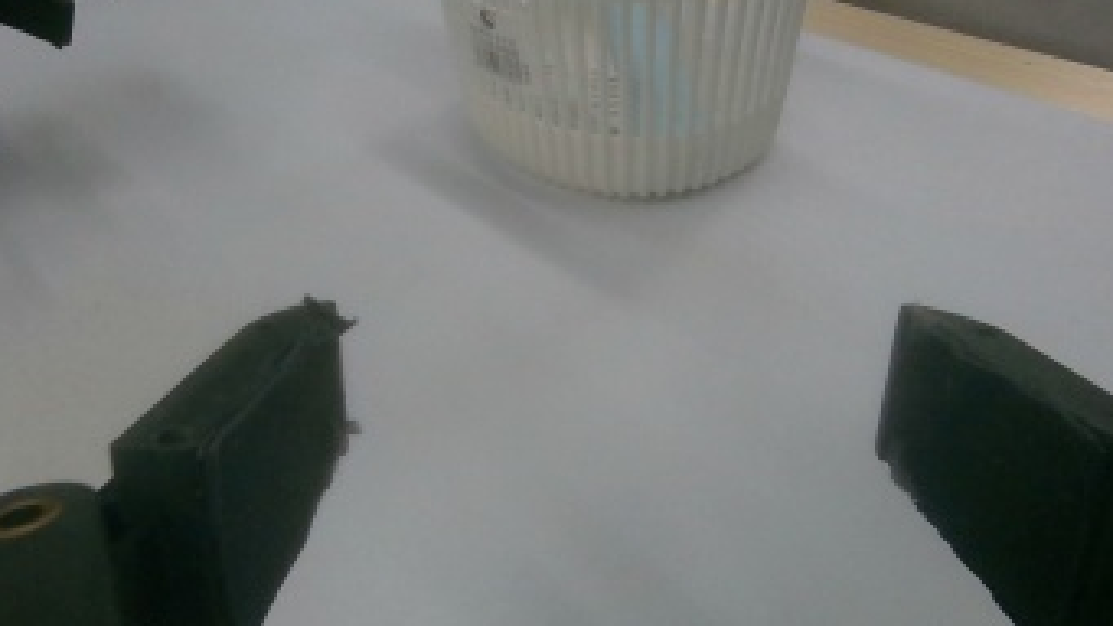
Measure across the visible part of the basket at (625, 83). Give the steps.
Real size ≈ 13.2 cm
Edges: (455, 50), (794, 50)
Size in pixels = 794 - 455 = 339 px
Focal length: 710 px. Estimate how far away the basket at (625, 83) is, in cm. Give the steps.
Depth = focal length * real size / size in pixels = 710 * 13.2 / 339 = 27.6 cm
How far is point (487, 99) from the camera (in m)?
0.29
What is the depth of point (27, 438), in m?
0.22
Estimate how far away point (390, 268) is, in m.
0.27
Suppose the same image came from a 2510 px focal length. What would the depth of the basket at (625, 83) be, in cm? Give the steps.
Depth = focal length * real size / size in pixels = 2510 * 13.2 / 339 = 97.7 cm
